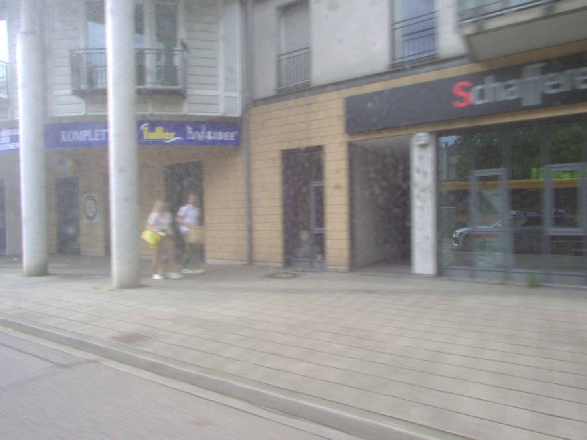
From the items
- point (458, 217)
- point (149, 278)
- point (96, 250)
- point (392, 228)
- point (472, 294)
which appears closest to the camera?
point (472, 294)

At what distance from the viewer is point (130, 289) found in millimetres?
7727

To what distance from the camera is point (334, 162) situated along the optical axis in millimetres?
9344

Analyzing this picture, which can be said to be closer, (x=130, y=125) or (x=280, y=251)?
(x=130, y=125)

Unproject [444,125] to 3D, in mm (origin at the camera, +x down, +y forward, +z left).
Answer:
(-1856, 7960, -3080)

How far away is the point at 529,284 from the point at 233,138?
7711 mm

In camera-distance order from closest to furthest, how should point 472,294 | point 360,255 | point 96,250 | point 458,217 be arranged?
1. point 472,294
2. point 360,255
3. point 458,217
4. point 96,250

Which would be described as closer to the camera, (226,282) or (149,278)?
(226,282)

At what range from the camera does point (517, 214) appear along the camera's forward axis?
1494cm

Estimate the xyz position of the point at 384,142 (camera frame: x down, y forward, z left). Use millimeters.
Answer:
(-1761, 9204, -2152)

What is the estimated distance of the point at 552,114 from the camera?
272 inches

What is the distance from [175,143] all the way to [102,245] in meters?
6.51

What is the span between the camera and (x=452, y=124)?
7.87m

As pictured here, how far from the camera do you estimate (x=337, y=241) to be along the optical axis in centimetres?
935

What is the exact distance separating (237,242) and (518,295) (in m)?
7.11

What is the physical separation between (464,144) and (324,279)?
6256 millimetres

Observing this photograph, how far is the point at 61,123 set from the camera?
10.5m

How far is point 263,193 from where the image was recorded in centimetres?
1056

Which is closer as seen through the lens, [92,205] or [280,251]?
[280,251]

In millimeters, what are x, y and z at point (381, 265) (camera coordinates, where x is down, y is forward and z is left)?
(1176, 10500, -2357)

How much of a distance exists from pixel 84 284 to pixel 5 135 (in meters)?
5.72

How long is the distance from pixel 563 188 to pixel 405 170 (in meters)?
6.35

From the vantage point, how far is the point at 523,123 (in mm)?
7511
